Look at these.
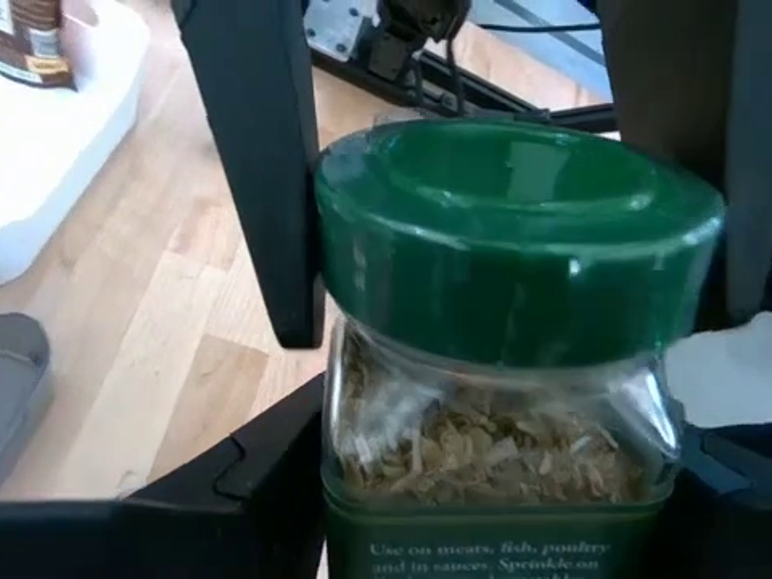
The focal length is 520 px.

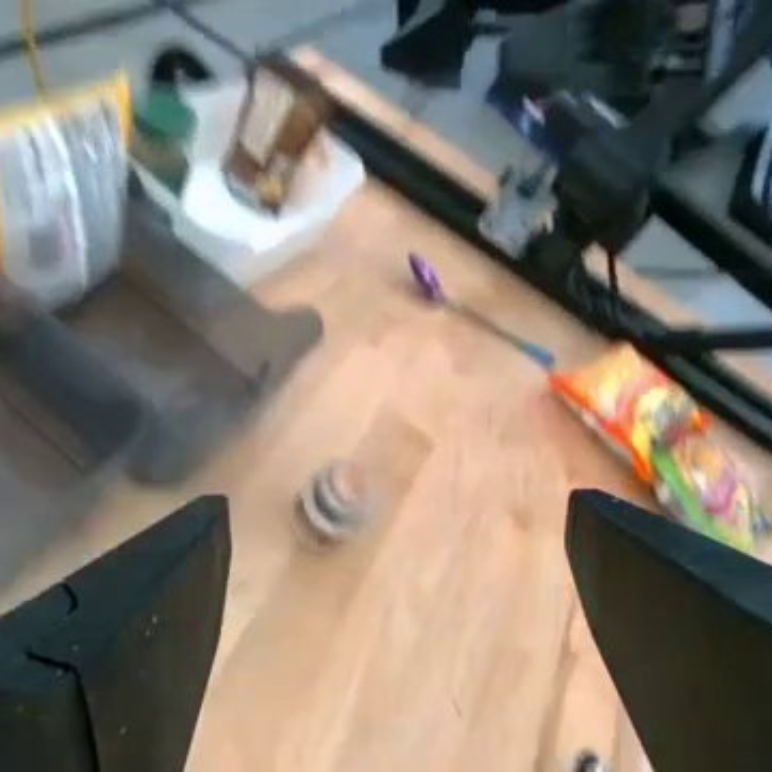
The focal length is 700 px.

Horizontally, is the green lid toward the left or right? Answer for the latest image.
Left.
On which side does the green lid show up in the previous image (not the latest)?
Right.
